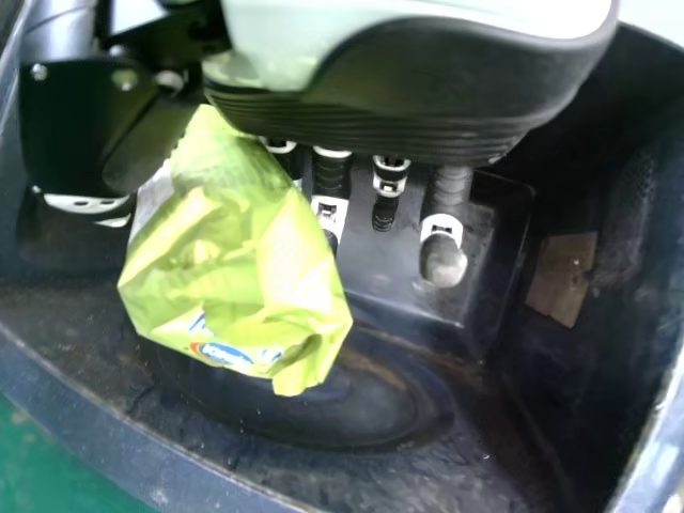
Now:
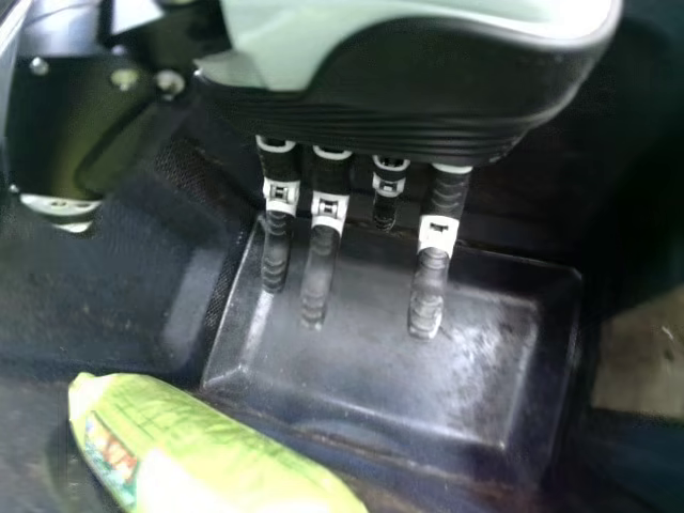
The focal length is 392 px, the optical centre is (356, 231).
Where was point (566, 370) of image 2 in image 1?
[514, 269]
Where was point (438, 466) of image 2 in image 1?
[405, 338]
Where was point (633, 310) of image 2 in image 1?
[562, 236]
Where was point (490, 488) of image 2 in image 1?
[445, 360]
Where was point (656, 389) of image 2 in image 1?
[563, 303]
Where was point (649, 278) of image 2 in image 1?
[576, 215]
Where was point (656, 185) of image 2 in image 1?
[592, 145]
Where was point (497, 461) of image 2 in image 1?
[453, 337]
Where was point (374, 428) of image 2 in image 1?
[355, 303]
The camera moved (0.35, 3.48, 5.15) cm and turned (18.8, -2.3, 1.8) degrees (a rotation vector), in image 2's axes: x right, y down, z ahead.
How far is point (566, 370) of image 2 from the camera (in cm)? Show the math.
Match in image 1: (514, 269)
Lens distortion: too large to triangulate
Estimated depth ≈ 25.8 cm
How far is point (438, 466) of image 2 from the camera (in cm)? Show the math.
Match in image 1: (405, 338)
Lens distortion: too large to triangulate
Estimated depth ≈ 26.6 cm
